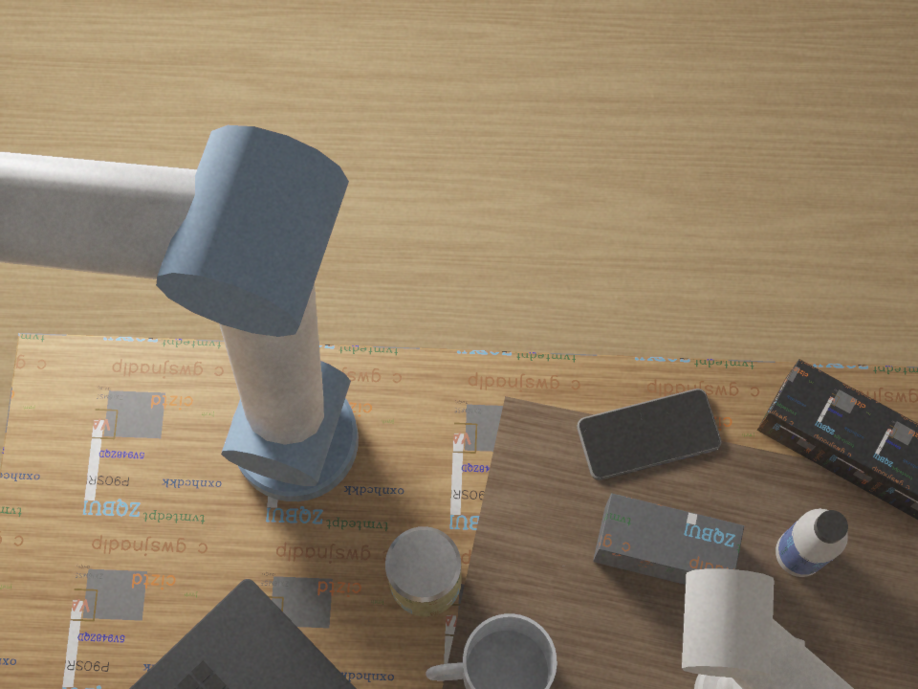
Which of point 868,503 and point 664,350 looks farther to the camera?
point 664,350

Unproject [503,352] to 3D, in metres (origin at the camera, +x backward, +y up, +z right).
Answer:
(-1.667, -0.009, 0.048)

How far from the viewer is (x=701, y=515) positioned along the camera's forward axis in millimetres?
1537

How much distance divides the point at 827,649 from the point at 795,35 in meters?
1.307

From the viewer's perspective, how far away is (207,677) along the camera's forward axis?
5.082ft

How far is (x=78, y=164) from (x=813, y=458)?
88.4cm

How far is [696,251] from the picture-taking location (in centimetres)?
244.2

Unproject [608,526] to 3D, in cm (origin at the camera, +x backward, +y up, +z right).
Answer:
(-153.3, -18.3, 15.0)

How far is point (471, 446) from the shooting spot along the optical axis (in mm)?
1635

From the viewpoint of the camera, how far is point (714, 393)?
1652mm

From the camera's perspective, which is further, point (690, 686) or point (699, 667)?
point (690, 686)

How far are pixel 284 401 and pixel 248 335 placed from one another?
195 mm

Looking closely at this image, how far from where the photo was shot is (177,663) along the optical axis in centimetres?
155.4

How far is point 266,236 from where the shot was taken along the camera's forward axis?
99.6 cm

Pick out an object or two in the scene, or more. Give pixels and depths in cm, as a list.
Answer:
- mug (504, 656): 156.1 cm
- can (424, 571): 148.4 cm

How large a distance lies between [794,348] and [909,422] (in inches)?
32.73

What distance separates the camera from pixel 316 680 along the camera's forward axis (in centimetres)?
154.8

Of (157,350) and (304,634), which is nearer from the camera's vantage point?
(304,634)
